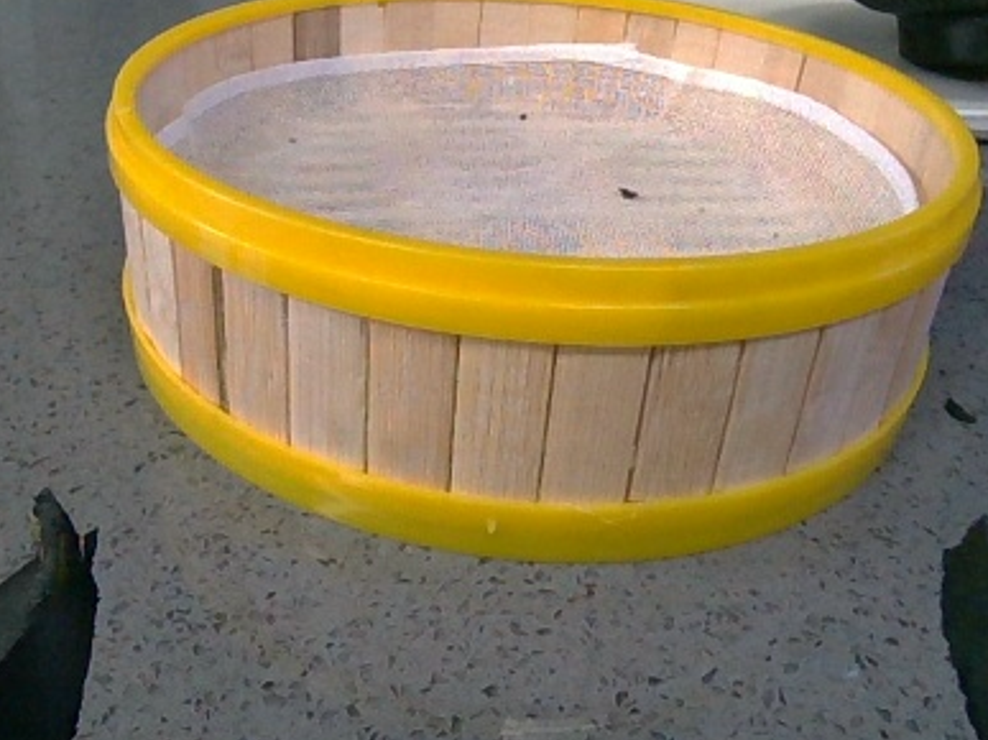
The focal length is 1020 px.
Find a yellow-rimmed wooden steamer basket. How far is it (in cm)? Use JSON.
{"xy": [427, 389], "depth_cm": 19.2}
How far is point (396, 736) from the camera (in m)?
0.171
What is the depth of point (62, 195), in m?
0.352
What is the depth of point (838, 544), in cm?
21.7
